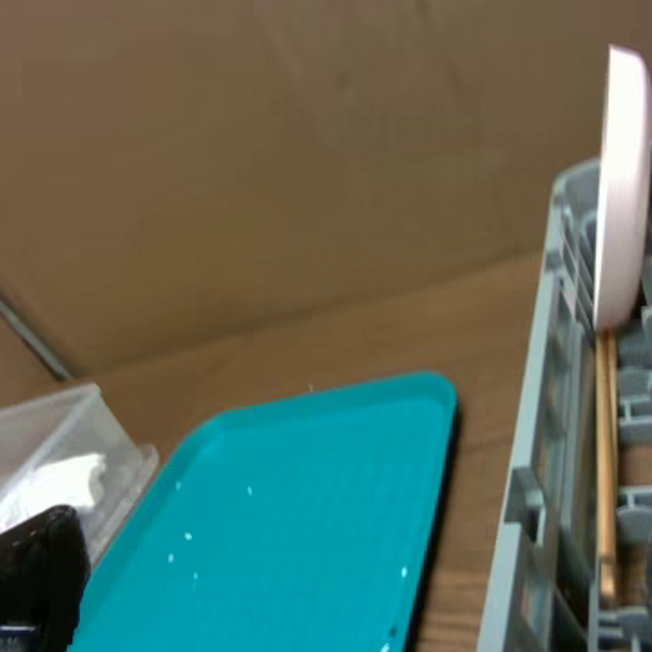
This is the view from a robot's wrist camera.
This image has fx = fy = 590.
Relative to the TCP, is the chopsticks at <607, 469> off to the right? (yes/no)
Yes
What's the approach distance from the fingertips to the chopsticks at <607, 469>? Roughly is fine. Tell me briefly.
0.18 meters or so.
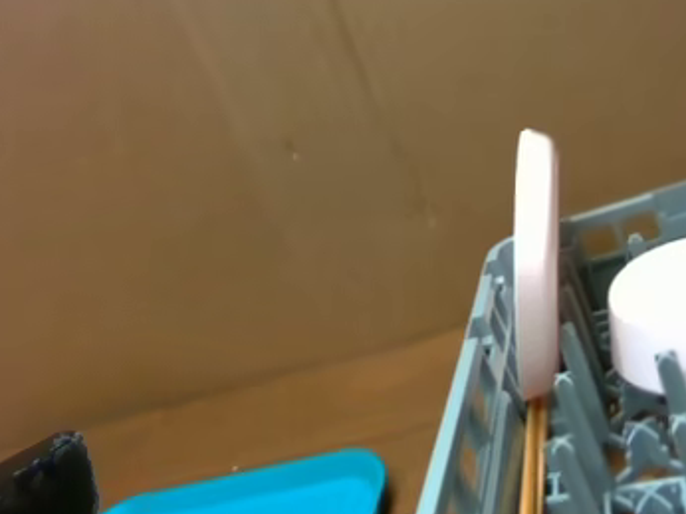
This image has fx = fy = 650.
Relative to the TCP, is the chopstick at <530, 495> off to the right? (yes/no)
Yes
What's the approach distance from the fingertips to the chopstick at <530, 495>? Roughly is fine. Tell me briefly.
0.19 meters or so.
